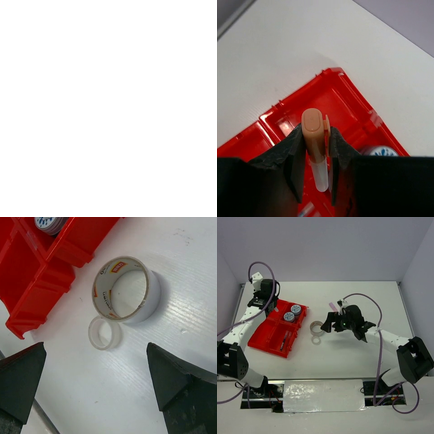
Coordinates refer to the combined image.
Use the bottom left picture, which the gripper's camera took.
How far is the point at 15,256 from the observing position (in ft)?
1.083

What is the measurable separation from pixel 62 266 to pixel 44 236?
0.182 feet

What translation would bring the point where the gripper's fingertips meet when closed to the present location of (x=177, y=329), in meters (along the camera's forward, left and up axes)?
(0.080, -0.099, 0.013)

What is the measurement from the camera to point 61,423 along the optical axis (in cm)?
33.0

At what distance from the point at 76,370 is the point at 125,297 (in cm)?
15.5

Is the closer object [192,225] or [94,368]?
[192,225]

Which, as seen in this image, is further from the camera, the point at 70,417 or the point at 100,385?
the point at 70,417

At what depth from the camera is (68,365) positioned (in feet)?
1.076

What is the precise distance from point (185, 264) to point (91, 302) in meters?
0.155

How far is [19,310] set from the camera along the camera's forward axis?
11.65 inches

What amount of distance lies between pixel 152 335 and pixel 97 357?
101 mm

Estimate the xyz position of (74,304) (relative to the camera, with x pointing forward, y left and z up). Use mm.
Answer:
(327, 64, 39)

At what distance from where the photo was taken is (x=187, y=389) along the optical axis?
0.259 feet

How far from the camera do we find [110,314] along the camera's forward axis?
0.833ft

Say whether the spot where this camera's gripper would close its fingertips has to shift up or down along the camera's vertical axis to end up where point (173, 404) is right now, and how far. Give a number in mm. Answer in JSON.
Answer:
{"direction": "down", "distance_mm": 24}

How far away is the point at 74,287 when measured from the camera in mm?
328

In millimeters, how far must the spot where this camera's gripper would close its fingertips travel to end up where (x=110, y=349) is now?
132

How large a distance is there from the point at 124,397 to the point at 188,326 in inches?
5.41

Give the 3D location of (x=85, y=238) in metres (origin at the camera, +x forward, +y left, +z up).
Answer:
(0.270, 0.036, 0.134)

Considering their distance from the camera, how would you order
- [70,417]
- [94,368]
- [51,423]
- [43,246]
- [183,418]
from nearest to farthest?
[183,418] → [43,246] → [94,368] → [70,417] → [51,423]

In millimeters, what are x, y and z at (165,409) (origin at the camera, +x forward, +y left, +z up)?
(105, -34, -49)

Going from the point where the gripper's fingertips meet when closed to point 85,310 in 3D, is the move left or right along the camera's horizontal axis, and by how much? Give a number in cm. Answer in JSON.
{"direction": "left", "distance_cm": 2.9}

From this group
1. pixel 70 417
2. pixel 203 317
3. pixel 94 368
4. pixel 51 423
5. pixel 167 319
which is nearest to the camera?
pixel 203 317

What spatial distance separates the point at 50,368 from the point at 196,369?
1.034 ft

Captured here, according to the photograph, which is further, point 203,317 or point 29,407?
point 203,317

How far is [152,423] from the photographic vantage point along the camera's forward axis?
240mm

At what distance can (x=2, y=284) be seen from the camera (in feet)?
1.179
